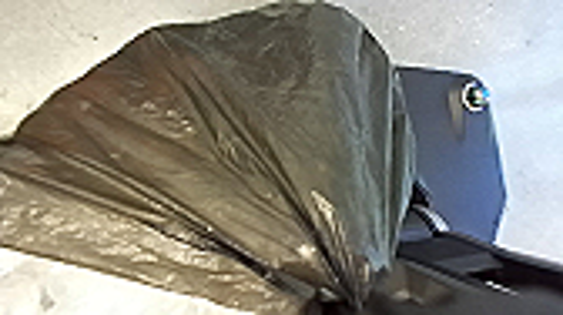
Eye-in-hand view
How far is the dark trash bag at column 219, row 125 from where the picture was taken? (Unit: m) About 0.158 m.
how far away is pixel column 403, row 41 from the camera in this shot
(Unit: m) About 0.930 m.
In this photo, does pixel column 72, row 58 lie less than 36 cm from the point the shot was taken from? No.
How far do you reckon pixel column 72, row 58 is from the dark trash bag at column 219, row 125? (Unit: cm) About 68.3 cm.
